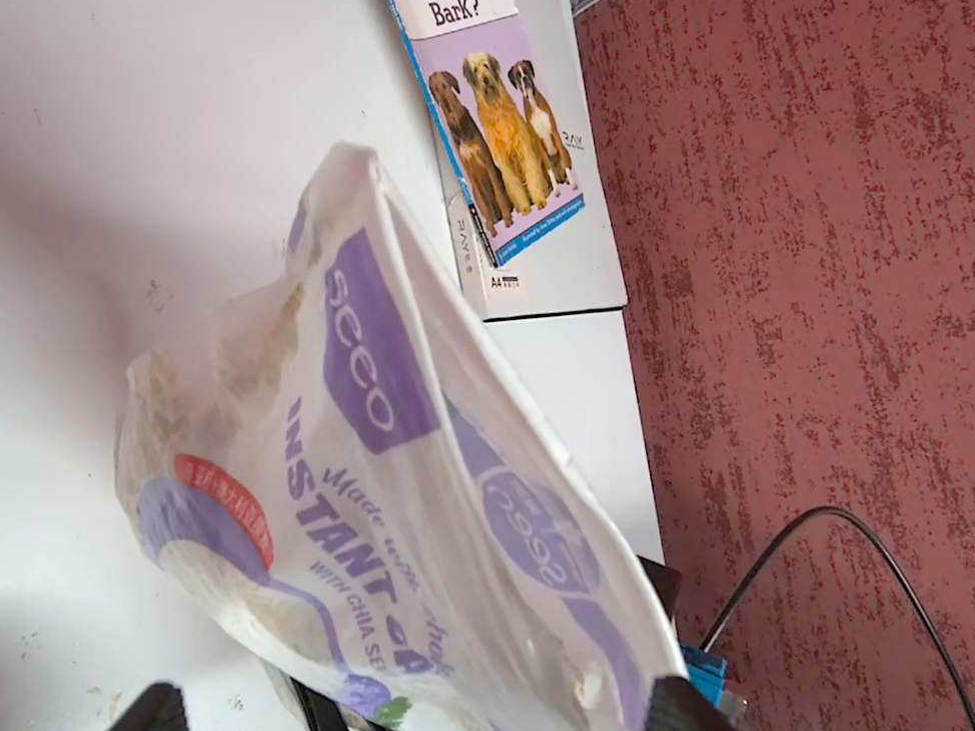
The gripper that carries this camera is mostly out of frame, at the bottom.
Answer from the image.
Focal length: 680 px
Input: Where along the depth axis is the white pouch, counting from the camera (inches)? Tell me briefly.
Output: 4.6 inches.
Input: What left/right and up/down correction puts the white pouch dead ahead of the jaws (inches)? Answer in a sentence.
Output: The move is 0.1 inches left and 0.7 inches up.
